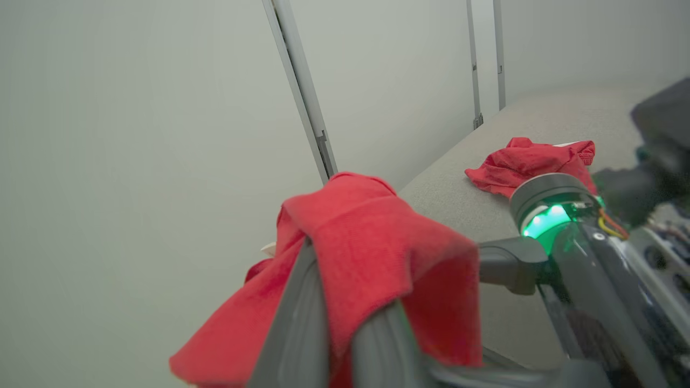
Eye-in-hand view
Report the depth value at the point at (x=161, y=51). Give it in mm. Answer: approximately 497 mm
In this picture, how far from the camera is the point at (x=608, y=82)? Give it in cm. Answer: approximately 98.4 cm
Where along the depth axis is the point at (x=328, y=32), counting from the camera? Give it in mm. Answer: approximately 755 mm
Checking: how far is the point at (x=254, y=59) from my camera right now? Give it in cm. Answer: approximately 62.6 cm
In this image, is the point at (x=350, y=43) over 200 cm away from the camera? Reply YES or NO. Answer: NO
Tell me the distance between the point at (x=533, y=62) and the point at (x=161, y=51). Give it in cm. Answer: approximately 145.3 cm
